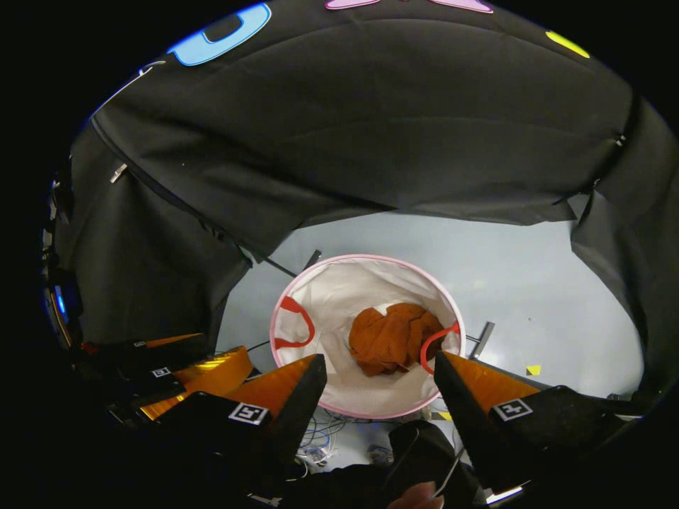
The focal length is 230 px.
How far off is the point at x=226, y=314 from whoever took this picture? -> 119.6 cm.
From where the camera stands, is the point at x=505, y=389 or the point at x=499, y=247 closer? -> The point at x=505, y=389 is closer to the camera.
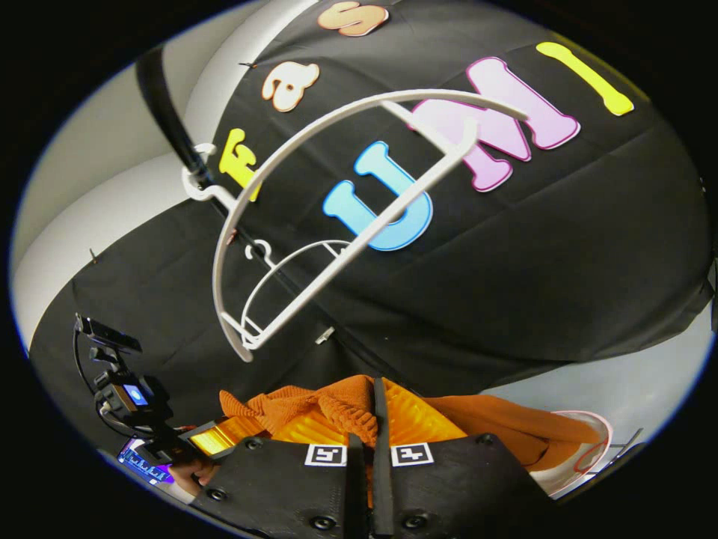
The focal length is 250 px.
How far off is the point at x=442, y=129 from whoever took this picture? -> 45.4 cm.
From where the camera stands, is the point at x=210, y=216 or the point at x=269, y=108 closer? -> The point at x=269, y=108 is closer to the camera.
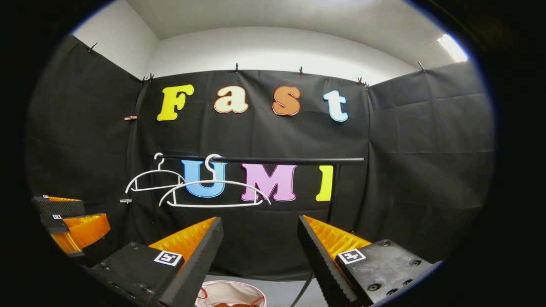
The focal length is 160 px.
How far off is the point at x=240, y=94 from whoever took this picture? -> 103.1 cm.
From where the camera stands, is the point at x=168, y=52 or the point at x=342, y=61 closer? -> The point at x=168, y=52 is closer to the camera.
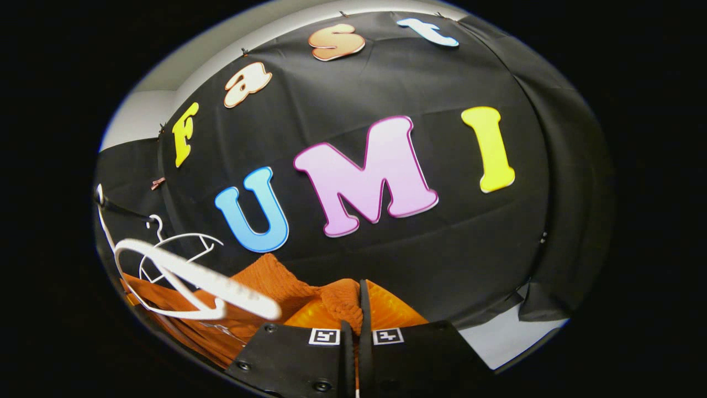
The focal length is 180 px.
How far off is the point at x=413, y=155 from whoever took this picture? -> 43.0 cm.
